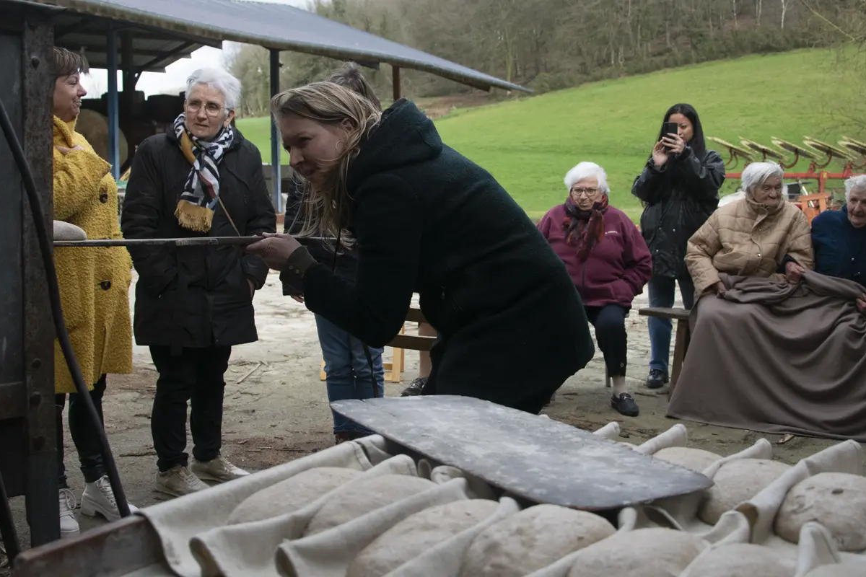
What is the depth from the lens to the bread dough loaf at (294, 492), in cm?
157.9
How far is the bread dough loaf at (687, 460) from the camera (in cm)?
182.2
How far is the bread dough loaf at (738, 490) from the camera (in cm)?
162.9
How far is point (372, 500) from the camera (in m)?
1.533
